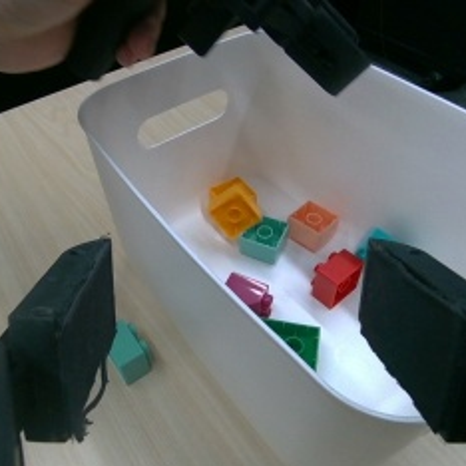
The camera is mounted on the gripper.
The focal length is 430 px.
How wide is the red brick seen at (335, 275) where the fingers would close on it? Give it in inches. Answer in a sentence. In reality, the red brick seen at (335, 275) is 1.7 in wide.
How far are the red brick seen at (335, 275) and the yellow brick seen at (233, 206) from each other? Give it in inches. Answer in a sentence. The distance separating the red brick seen at (335, 275) and the yellow brick seen at (233, 206) is roughly 4.2 in.
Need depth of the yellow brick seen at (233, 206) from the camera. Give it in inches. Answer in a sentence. From the viewpoint of this photo, the yellow brick seen at (233, 206) is 14.6 in away.
